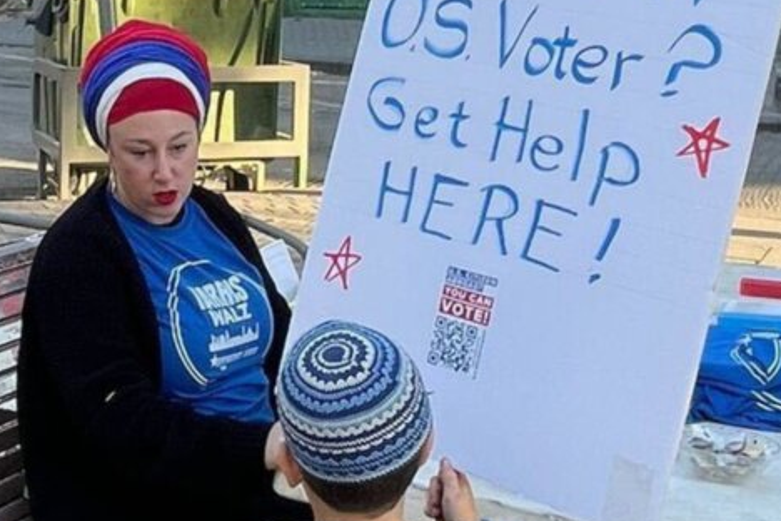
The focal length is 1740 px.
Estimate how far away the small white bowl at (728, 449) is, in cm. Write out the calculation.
Edge pixels: (686, 444), (771, 454)
Physical size ~ 14.8 cm
Apparent size = sqrt((771 - 686)**2 + (454 - 444)**2) = 86 px
Distance = focal length * physical size / apparent size = 1740 * 14.8 / 86 = 299.4 cm
